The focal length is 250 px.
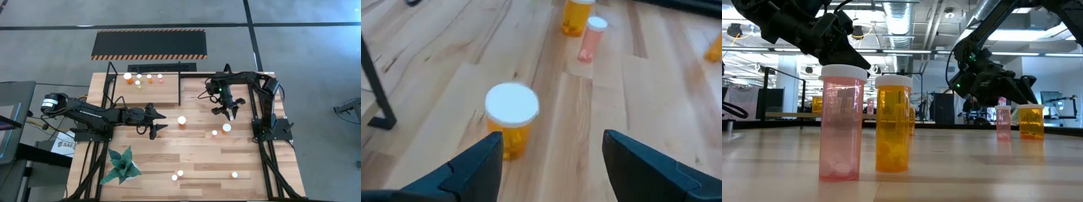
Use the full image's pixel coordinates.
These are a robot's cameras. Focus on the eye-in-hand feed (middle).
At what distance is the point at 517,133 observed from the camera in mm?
210

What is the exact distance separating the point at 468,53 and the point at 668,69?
304 mm

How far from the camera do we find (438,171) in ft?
0.22

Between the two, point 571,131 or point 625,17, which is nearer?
point 571,131

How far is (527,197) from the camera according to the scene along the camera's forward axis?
224 mm

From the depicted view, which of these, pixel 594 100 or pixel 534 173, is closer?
pixel 534 173

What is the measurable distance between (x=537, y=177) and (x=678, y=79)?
0.28 meters

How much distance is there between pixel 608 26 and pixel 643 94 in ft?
0.56

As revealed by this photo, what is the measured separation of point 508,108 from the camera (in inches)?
8.00

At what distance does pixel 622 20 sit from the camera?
48.0 cm

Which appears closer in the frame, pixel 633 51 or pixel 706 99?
pixel 706 99

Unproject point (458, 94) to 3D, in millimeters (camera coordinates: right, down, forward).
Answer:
(-98, -7, 291)

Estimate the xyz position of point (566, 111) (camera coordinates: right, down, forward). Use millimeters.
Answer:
(29, 13, 302)

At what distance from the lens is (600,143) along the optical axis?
0.28 meters

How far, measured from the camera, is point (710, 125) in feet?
1.07

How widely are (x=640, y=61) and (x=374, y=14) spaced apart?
16.51 inches

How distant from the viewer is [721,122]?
0.33 metres
